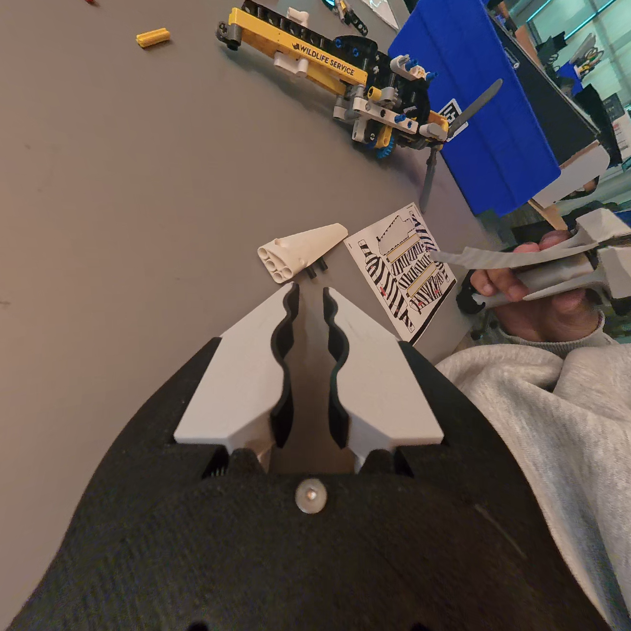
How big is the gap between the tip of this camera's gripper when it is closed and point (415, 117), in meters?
0.224

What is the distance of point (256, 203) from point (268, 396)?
133 mm

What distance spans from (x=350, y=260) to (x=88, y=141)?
0.159m

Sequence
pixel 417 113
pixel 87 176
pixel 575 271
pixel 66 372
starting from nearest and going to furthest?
pixel 66 372 < pixel 87 176 < pixel 575 271 < pixel 417 113

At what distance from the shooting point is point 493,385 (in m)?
0.161

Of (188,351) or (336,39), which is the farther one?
(336,39)

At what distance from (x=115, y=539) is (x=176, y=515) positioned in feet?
0.039

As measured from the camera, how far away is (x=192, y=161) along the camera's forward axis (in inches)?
5.80

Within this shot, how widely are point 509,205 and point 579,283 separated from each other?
25.3 centimetres

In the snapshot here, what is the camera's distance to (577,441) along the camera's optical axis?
0.398 ft

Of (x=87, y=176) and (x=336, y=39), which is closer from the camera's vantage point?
(x=87, y=176)

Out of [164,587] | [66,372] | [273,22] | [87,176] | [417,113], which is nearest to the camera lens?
[164,587]

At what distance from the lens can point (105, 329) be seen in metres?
0.105

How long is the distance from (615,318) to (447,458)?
4793 millimetres

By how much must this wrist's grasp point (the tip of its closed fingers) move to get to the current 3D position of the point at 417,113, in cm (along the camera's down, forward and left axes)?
(-17.5, 9.6, -9.5)

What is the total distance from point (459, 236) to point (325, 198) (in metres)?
0.237

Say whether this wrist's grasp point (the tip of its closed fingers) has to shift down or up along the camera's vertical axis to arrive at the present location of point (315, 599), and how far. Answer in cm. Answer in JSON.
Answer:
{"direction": "down", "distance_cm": 5.6}

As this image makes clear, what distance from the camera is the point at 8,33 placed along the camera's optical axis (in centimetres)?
11.2

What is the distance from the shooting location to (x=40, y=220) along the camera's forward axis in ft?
0.334

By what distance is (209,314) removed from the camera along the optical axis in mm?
131

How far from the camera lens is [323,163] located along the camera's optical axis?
0.218m

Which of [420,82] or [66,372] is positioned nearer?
[66,372]

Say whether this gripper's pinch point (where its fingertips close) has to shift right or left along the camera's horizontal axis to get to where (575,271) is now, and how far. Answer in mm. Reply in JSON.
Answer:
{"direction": "right", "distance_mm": 202}

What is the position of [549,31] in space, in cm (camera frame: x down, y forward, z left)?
(-485.9, 452.2, -400.0)

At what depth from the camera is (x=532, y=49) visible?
1.150m

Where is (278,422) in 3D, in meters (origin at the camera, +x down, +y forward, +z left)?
(0.028, 0.070, 0.010)

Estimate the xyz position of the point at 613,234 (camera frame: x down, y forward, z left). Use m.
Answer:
(-0.043, 0.140, -0.158)
